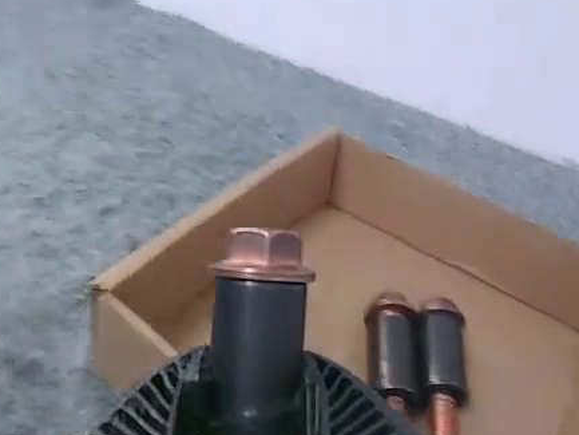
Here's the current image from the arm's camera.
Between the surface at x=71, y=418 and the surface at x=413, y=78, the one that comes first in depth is the surface at x=71, y=418.
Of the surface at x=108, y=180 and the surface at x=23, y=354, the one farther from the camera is the surface at x=108, y=180.
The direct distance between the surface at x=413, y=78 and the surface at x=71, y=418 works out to 0.328 metres.
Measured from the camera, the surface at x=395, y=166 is 0.284 metres away.
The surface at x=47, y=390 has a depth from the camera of 0.196 metres.
